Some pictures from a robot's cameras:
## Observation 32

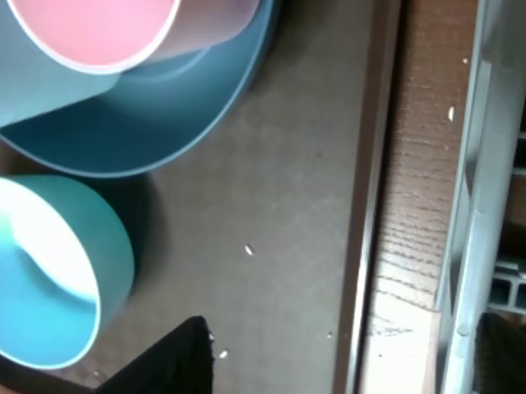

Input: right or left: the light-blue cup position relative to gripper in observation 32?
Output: Left
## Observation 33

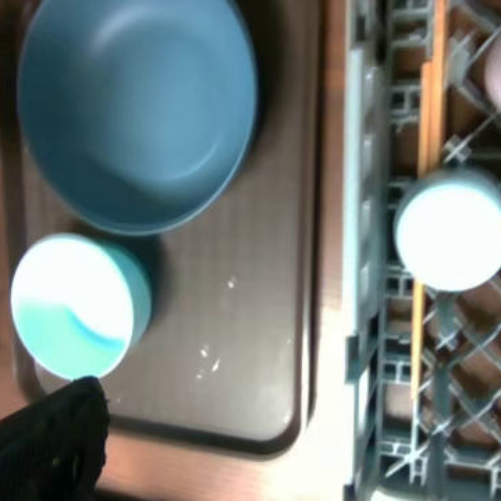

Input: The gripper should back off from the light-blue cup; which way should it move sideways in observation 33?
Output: Left
